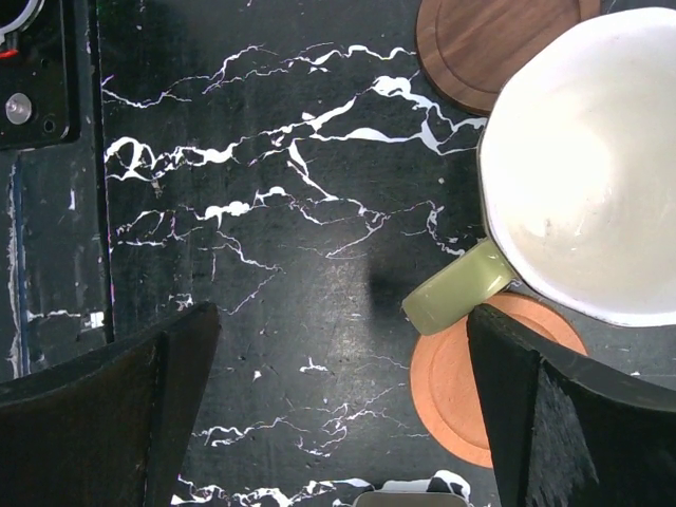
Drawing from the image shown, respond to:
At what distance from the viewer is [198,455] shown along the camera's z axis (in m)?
0.280

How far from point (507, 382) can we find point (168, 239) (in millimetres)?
231

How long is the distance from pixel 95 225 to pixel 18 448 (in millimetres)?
263

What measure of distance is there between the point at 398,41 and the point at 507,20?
0.183ft

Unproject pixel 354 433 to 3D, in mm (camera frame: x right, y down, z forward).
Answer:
(9, 100, 253)

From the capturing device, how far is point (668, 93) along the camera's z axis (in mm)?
114

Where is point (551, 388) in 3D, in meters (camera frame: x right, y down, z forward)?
(0.040, 0.025, 0.083)

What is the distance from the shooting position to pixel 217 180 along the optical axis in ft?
0.901

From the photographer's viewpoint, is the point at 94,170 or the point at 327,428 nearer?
the point at 327,428

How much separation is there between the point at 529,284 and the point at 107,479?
0.353 ft

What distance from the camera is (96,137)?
298 millimetres

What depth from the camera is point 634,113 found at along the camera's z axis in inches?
4.64

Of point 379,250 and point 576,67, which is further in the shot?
point 379,250

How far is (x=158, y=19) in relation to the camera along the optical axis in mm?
285

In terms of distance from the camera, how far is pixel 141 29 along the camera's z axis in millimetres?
288

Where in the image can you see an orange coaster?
(465,386)

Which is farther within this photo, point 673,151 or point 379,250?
point 379,250

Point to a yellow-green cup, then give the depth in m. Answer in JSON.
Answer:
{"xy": [644, 158], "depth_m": 0.118}

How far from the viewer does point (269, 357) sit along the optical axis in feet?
0.875
